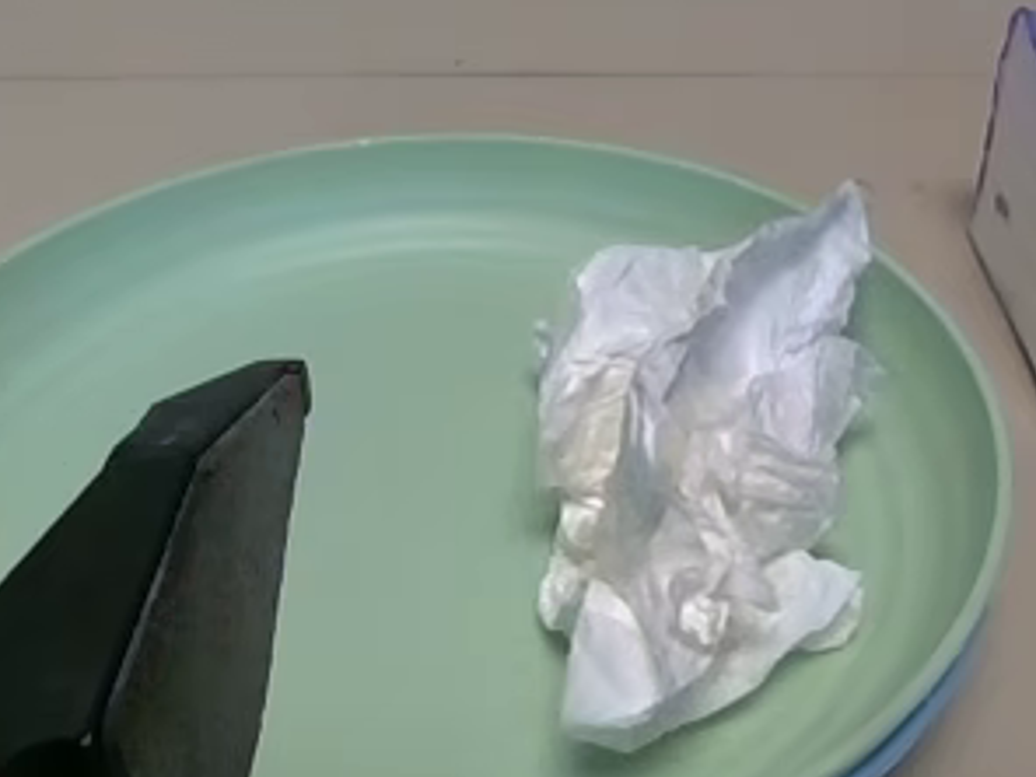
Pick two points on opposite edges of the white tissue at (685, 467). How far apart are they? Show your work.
Physical size ~ 4.3 cm
Endpoints: (544, 467), (834, 467)
Apparent size = 834 - 544 = 290 px
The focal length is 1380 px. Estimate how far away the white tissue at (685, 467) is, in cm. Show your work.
Depth = focal length * physical size / apparent size = 1380 * 4.3 / 290 = 20.5 cm
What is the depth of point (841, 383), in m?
0.22
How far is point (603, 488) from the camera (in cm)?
20.2
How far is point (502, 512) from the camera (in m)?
0.23
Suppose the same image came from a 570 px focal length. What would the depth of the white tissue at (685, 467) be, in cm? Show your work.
Depth = focal length * physical size / apparent size = 570 * 4.3 / 290 = 8.5 cm
